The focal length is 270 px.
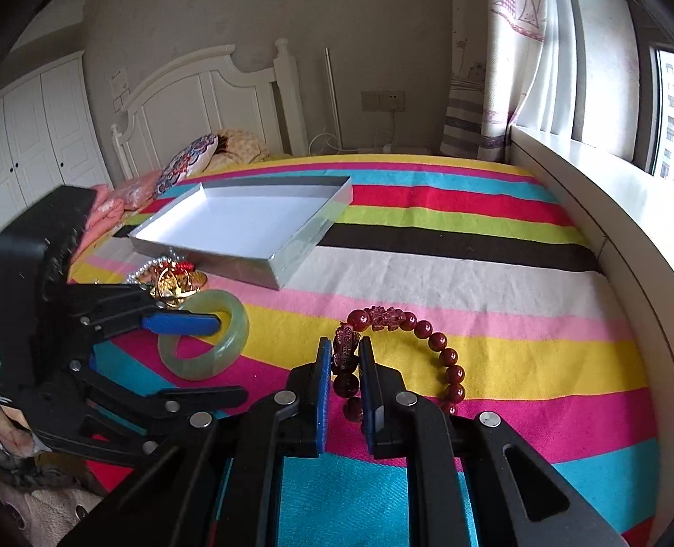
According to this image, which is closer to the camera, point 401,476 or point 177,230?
point 401,476

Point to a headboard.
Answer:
[201, 96]

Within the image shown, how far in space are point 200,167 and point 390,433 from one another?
1.09 metres

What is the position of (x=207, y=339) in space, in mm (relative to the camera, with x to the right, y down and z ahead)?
(-102, 51, 190)

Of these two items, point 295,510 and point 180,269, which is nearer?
point 295,510

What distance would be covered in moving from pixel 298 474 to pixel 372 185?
34.5cm

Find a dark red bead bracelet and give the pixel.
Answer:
(438,341)

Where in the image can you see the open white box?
(297, 254)

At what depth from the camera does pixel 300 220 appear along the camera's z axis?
30.1 centimetres

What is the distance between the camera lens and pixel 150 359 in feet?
0.59

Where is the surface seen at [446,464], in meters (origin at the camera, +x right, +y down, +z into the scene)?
(0.025, 0.044, 0.047)

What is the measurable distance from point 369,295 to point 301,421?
0.14m

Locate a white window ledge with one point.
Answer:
(626, 236)

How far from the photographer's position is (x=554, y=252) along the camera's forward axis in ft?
0.68

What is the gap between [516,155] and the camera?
0.45 metres

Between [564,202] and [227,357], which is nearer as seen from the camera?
[227,357]

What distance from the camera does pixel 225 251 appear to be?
27.7 centimetres

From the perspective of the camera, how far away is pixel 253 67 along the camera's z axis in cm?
92.5

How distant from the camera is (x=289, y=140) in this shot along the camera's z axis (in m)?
1.09

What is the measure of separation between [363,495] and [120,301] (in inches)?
7.84

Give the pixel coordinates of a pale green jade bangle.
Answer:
[190,368]

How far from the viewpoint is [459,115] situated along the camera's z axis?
0.63m
